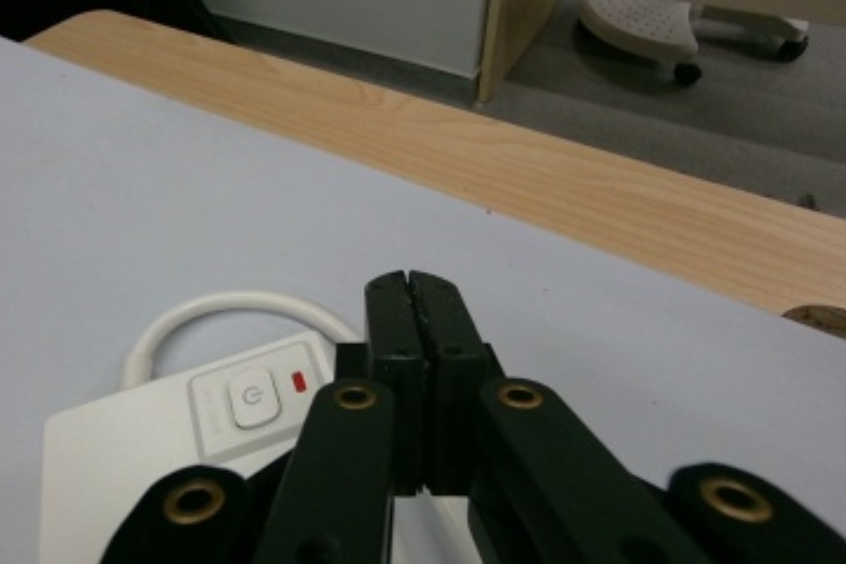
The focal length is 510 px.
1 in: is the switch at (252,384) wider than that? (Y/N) N
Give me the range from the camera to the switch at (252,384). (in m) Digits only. 0.148
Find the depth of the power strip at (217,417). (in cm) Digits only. 14.3
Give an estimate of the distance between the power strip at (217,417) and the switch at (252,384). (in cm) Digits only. 1.3
